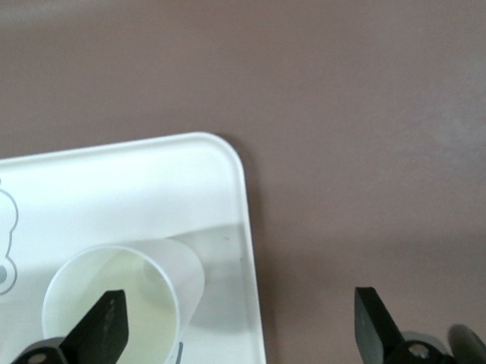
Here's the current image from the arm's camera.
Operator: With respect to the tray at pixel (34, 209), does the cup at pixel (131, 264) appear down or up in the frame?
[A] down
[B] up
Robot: [A] down
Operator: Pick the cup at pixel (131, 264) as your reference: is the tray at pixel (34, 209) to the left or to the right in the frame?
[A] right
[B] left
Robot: [B] left
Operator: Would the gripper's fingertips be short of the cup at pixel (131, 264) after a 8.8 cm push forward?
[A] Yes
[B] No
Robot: [A] Yes
